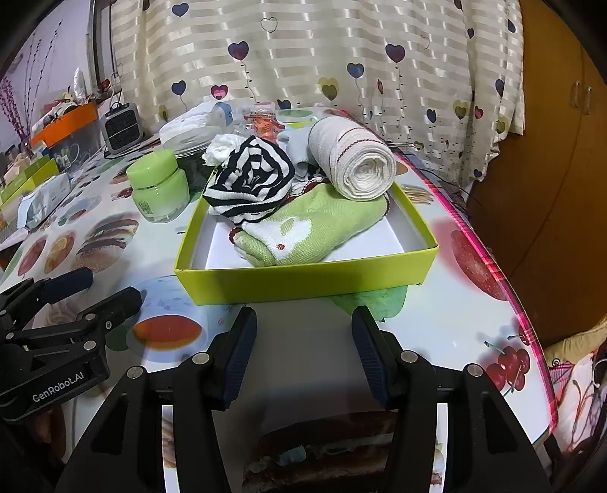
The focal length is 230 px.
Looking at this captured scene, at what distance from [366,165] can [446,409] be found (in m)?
0.149

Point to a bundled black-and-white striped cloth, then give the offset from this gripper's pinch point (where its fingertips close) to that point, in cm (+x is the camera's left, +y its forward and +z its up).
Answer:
[250, 181], offset (3.2, 0.4, 8.0)

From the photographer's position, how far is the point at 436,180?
1.957 ft

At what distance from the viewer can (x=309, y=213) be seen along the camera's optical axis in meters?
0.133

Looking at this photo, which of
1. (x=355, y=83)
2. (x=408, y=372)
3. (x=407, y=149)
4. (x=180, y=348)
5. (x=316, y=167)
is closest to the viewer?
(x=408, y=372)

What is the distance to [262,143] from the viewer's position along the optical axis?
0.149m

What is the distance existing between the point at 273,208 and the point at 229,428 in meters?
0.119

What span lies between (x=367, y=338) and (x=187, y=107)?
0.722m

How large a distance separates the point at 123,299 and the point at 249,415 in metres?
0.101

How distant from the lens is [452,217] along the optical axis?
0.190m

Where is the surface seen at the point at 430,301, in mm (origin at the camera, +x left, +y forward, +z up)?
(-81, 128, -29)

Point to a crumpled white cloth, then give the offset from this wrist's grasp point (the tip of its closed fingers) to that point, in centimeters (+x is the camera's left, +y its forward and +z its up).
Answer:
(223, 149), offset (6.6, 4.3, 12.4)

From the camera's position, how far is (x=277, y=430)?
8.3 centimetres

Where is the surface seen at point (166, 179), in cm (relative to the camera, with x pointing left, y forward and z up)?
(12.2, 17.8, 6.7)

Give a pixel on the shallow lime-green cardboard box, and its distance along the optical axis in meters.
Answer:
(303, 279), 0.119 meters

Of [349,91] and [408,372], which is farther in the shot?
[349,91]

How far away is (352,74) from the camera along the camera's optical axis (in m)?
0.471

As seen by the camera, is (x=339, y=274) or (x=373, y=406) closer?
(x=373, y=406)

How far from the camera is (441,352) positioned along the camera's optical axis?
0.341ft

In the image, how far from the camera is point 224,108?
0.340 metres
